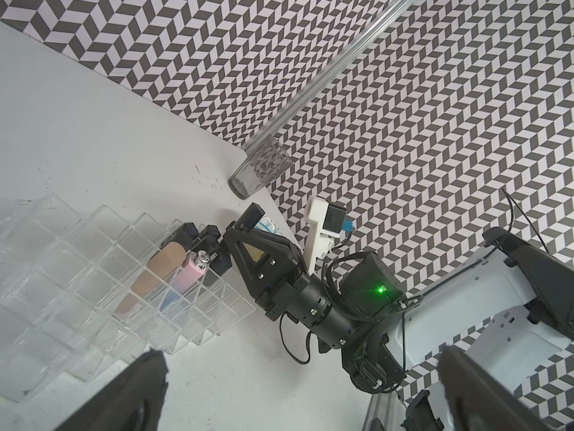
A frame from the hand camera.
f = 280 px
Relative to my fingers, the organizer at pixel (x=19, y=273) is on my left.
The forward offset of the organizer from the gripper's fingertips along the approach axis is 11.6 centimeters.
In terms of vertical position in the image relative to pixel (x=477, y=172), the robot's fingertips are further down.
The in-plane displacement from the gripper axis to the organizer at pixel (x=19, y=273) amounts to 22.0 centimeters to the left and 6.8 centimeters down.
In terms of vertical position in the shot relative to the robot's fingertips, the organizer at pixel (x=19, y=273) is further up.
